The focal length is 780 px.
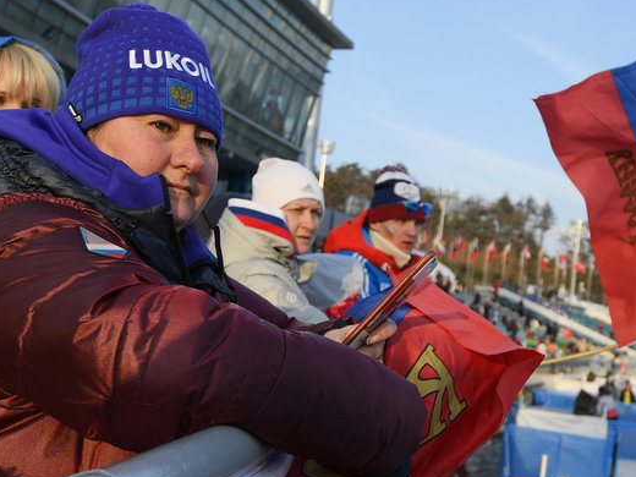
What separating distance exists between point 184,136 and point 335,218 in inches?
1685

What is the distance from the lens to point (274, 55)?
106 feet

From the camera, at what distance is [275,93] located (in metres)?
33.6

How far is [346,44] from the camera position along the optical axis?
1526 inches

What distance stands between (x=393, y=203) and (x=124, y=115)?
11.4 ft

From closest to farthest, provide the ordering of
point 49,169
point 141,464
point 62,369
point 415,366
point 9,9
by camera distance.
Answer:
point 141,464
point 62,369
point 49,169
point 415,366
point 9,9

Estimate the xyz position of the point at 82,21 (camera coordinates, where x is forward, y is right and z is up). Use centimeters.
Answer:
(2089, -613, 567)

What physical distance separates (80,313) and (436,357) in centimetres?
101

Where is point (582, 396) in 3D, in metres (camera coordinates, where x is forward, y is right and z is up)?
(18.76, 6.44, -3.86)

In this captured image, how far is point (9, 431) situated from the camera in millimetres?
1210

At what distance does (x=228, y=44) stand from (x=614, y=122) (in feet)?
85.5

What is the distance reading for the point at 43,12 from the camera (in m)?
19.7

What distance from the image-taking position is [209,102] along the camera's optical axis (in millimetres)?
1685

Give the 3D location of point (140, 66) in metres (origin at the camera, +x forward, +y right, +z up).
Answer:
(1.60, -0.36, 0.35)

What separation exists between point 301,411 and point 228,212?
2691 mm

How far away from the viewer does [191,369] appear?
1.07m

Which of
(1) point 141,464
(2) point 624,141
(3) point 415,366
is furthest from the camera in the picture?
(2) point 624,141

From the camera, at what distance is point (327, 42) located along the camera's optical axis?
37684mm

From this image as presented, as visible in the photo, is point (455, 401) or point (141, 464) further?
point (455, 401)

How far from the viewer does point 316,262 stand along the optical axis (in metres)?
4.19

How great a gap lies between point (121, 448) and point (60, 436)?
0.10 meters

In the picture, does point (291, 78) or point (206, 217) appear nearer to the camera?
point (206, 217)
